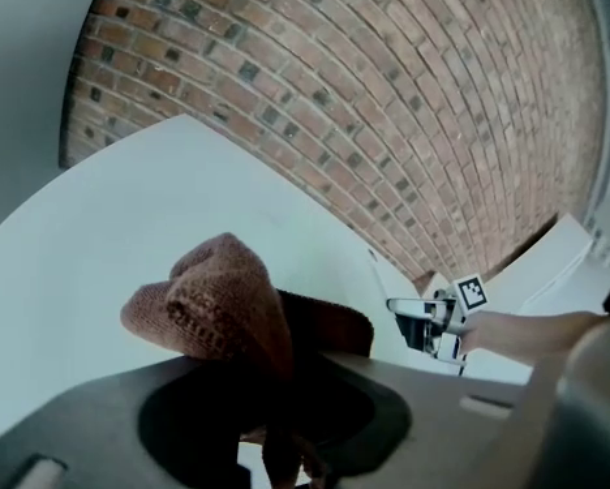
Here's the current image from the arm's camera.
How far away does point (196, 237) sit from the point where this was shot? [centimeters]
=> ~21.6 cm
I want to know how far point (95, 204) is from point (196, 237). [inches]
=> ~4.8 in
